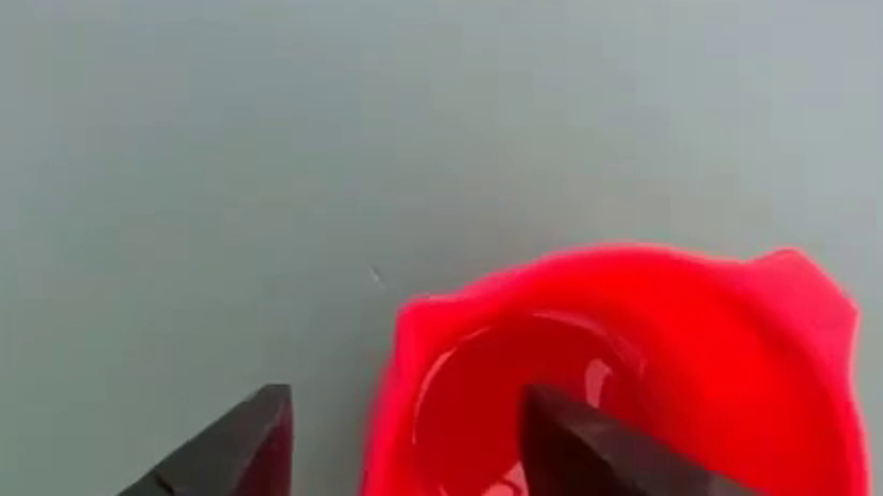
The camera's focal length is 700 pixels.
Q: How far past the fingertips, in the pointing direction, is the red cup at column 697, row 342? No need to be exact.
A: That'd be 3 centimeters.
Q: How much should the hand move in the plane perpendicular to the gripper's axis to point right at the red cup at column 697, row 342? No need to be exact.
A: 6 centimeters to the right and 0 centimeters up, then it's aligned.
